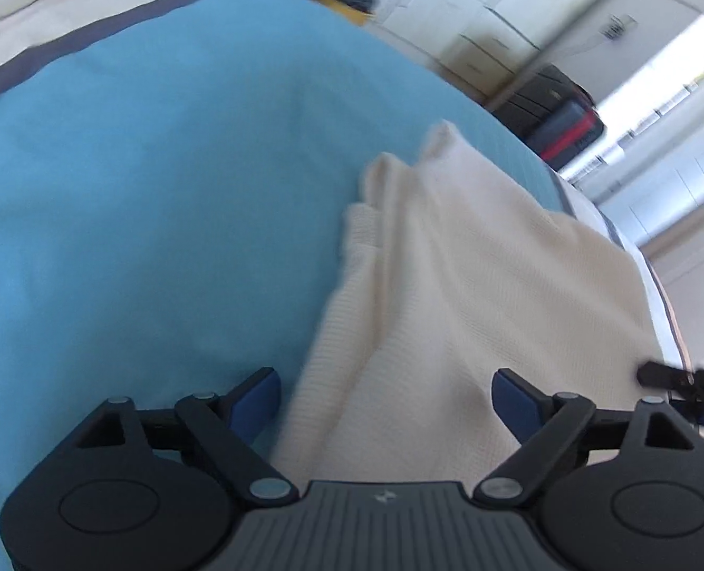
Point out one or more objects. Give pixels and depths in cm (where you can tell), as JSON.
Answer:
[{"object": "bed", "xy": [113, 195], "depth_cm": 14.1}, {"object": "cream waffle-knit garment", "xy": [457, 284]}]

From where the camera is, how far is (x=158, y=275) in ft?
0.451

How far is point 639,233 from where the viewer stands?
7.440ft

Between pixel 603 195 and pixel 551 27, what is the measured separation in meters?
1.442

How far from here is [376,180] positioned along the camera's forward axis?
0.222 m

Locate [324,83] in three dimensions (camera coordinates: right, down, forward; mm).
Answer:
(-24, -157, 279)

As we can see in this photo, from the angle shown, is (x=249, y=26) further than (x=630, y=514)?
Yes

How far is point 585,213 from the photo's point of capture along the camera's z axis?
1.507ft

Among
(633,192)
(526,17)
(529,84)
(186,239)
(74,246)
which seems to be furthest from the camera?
(633,192)

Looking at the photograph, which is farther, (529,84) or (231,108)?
(529,84)

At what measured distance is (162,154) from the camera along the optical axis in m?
0.166

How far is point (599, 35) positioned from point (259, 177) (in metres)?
1.731

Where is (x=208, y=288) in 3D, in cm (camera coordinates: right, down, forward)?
(-5.6, 0.1, 14.7)

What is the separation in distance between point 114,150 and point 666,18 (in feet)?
5.527

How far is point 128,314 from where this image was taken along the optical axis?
0.124m

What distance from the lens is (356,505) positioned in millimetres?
58

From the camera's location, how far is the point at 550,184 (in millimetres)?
436

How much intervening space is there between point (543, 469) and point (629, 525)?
22 millimetres
